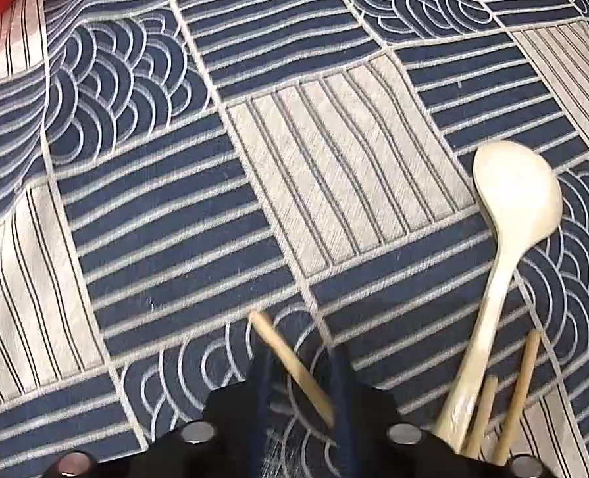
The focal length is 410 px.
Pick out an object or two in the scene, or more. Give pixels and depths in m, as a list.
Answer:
- white spoon (516, 196): 0.126 m
- blue patterned tablecloth (181, 250): 0.125 m
- chopstick (291, 365): 0.115 m

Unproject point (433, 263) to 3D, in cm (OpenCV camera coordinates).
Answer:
(4.5, 0.8, 12.5)

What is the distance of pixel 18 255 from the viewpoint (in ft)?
0.405

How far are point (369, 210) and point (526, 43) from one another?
4.74 inches

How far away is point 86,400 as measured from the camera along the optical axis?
0.369ft

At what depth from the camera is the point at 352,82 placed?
14.1 centimetres

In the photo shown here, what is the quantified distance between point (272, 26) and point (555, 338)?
0.523 ft

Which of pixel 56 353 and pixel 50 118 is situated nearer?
pixel 56 353

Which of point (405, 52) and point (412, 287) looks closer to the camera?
point (412, 287)

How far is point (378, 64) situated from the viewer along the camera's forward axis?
14.3cm

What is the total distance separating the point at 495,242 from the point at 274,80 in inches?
3.81

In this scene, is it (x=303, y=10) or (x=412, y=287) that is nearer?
(x=412, y=287)

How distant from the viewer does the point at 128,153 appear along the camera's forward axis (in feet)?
0.437

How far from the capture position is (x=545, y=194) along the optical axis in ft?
0.416

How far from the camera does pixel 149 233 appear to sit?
126 millimetres

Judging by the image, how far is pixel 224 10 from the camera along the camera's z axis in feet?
0.491

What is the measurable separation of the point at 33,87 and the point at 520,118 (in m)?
0.203

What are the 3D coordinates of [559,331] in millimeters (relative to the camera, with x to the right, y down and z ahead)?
(95, 32, 120)
